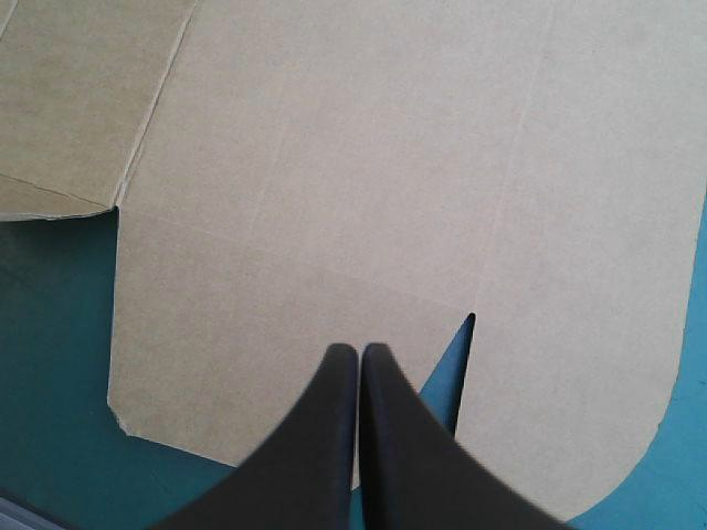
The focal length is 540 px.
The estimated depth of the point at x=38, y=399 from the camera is 26 cm.
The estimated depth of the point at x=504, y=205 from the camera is 28 cm.
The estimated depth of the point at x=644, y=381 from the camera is 26 cm.
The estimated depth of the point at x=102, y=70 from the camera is 29 cm.
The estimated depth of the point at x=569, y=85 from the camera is 29 cm.
